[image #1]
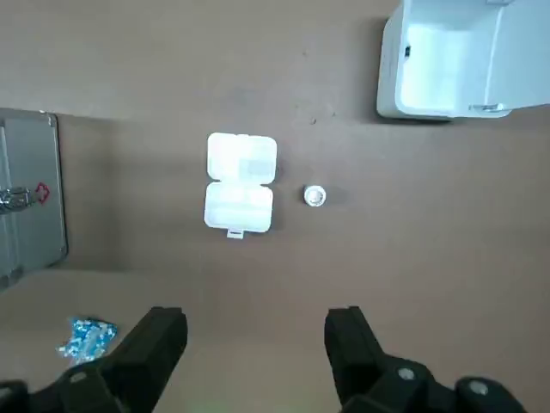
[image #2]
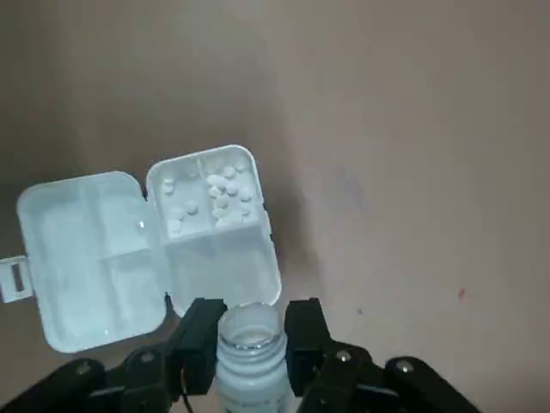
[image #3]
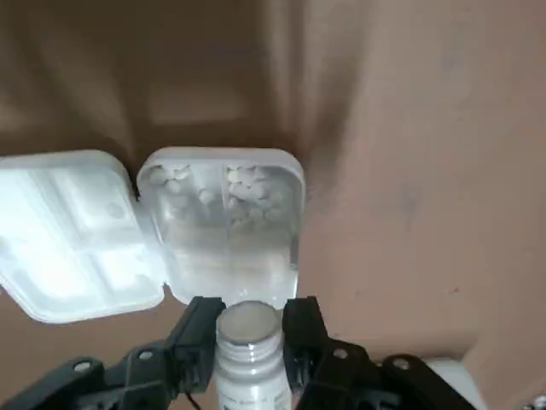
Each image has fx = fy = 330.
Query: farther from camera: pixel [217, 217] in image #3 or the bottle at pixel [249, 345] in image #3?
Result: The more distant is pixel [217, 217] in image #3.
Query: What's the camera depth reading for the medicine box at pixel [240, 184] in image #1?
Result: Around 21.4 inches.
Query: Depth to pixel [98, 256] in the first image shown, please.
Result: 23.4 inches.
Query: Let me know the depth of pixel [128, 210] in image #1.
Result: It's about 22.6 inches away.
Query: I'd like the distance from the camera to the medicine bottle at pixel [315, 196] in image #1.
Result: Depth: 20.5 inches.
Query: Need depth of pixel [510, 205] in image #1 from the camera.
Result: Roughly 21.5 inches from the viewpoint.
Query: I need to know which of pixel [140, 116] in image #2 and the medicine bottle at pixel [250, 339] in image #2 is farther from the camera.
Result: I think pixel [140, 116] in image #2.
